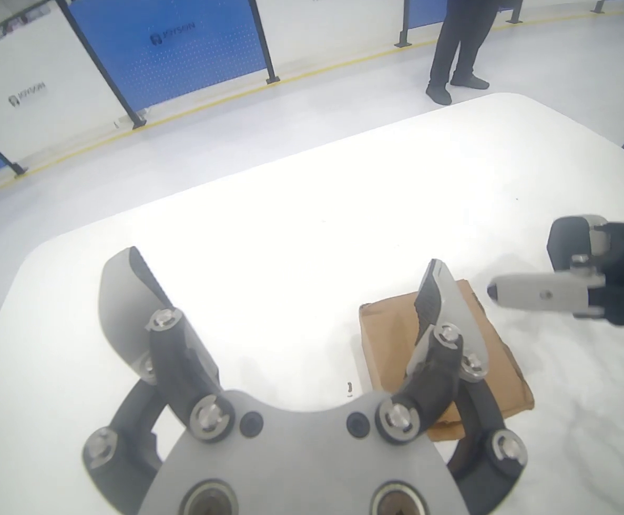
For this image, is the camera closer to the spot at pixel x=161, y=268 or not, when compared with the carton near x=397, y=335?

No.

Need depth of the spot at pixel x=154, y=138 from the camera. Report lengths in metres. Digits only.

2.42

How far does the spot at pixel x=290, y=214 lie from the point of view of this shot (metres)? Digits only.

0.37

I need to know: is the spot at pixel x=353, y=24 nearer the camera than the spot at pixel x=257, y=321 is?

No.

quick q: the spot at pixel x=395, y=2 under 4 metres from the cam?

Yes.

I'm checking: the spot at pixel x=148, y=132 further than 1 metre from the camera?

Yes.

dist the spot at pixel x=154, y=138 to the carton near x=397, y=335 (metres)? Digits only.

3.06

